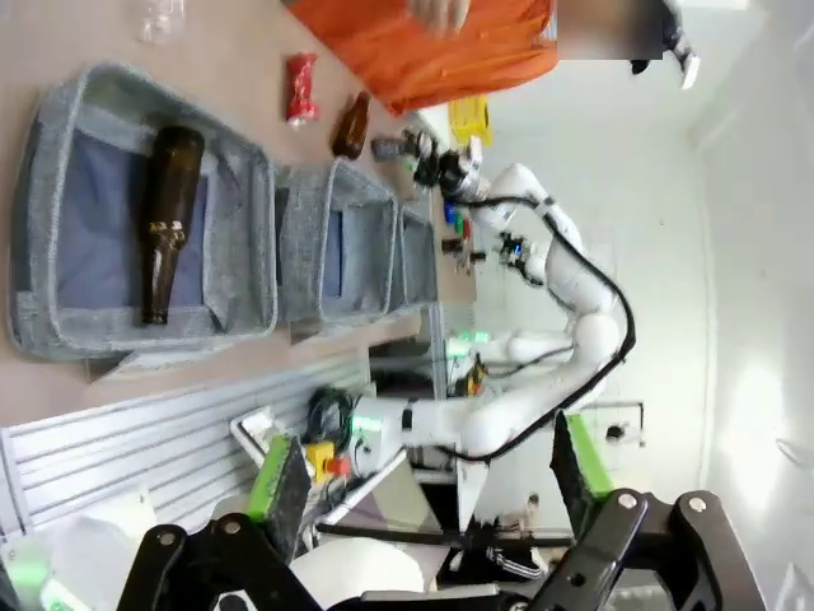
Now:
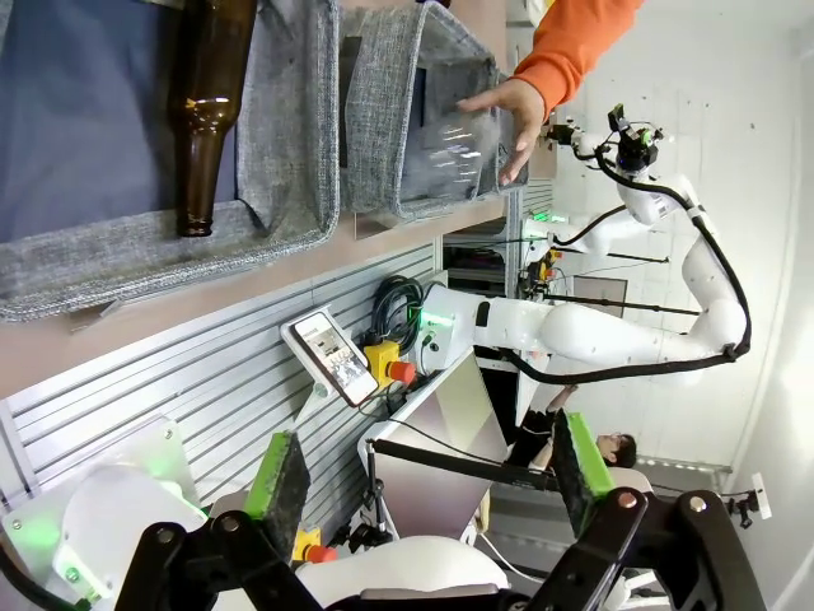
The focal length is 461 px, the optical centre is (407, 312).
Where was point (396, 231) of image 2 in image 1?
[323, 337]
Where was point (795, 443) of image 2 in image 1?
[746, 507]
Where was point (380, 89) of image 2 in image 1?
[304, 226]
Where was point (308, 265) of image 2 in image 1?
[253, 361]
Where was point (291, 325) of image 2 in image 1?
[239, 421]
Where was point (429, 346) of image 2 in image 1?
[361, 449]
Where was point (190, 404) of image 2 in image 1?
[158, 478]
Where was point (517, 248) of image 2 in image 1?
[442, 367]
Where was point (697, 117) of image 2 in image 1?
[609, 224]
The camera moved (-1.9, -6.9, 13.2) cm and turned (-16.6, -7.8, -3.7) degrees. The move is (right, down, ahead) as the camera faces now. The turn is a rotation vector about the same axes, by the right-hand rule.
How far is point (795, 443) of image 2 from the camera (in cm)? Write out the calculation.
Same point in image 1: (746, 507)
Lens distortion: too large to triangulate
Estimated depth ≈ 237.7 cm
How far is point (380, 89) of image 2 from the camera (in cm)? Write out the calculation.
Same point in image 1: (304, 226)
Lens distortion: too large to triangulate
Estimated depth ≈ 38.4 cm
